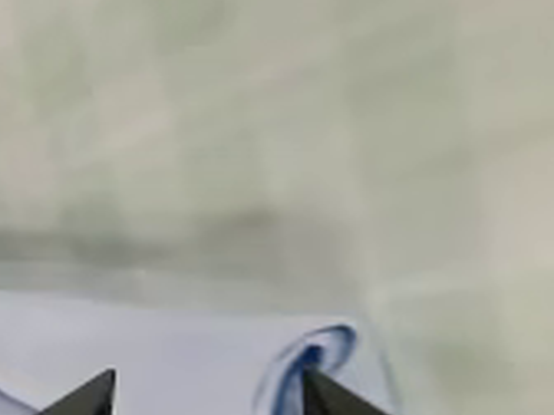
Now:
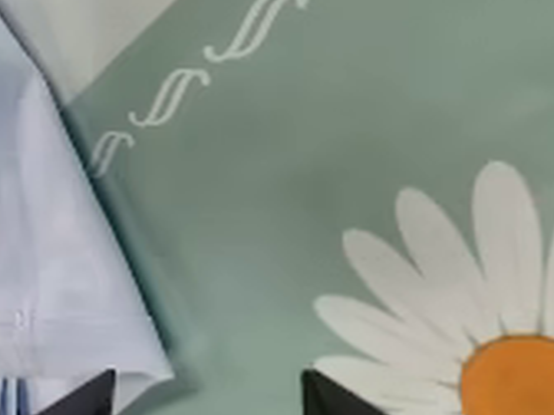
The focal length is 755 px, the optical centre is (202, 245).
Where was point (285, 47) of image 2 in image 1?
out of view
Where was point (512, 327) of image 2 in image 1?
out of view
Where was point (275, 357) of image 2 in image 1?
out of view
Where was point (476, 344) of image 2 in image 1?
out of view
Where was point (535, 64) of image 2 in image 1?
out of view
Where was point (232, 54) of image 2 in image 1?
out of view
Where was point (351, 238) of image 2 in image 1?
out of view
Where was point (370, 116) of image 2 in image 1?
out of view
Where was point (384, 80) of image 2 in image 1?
out of view
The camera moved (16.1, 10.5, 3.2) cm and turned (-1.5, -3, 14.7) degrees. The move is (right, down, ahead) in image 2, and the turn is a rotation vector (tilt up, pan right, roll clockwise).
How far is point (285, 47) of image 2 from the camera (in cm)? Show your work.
Same point in image 1: out of view, so can't triangulate
Depth by eye ≈ 19.8 cm
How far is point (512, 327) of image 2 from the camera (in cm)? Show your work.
Same point in image 1: out of view, so can't triangulate
Depth by eye ≈ 18.6 cm
